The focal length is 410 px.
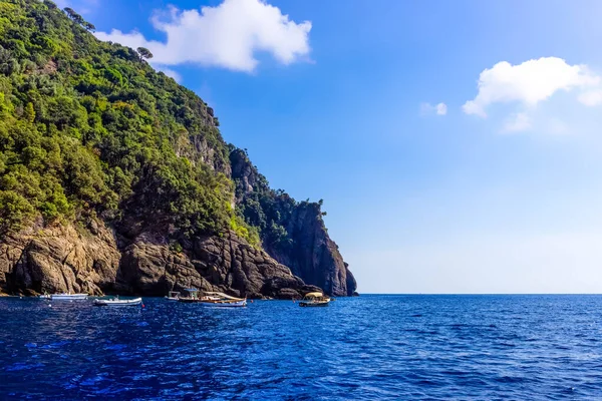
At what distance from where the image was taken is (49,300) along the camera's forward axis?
68.2m

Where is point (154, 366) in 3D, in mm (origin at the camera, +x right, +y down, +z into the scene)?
(-8106, 9157, 22562)

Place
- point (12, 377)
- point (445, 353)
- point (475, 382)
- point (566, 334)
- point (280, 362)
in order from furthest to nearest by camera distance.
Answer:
point (566, 334) → point (445, 353) → point (280, 362) → point (475, 382) → point (12, 377)

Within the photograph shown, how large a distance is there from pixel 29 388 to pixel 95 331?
19.3m

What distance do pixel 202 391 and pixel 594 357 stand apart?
1141 inches

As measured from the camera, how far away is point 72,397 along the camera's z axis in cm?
1619

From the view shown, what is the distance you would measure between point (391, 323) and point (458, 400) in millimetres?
40718

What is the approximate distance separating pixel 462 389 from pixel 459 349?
45.7 feet

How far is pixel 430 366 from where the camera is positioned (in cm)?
2612

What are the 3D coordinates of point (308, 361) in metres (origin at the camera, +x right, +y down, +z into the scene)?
(0.49, 10.50, 26.67)

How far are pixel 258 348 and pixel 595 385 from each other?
21.0 meters

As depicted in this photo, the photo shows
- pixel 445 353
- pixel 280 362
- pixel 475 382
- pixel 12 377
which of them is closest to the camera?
pixel 12 377

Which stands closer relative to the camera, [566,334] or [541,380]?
[541,380]

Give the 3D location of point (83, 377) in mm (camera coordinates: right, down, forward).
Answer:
(-10262, 8366, 19328)

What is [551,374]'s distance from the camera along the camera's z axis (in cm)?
2422

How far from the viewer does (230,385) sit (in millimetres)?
19484

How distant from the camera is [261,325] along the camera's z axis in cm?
4731

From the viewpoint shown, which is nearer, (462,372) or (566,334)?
(462,372)

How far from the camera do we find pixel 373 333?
146ft

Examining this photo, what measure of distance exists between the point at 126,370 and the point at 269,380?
24.4ft

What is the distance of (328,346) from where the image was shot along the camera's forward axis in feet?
110

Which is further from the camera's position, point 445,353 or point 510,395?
point 445,353

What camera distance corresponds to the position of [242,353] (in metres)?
28.4
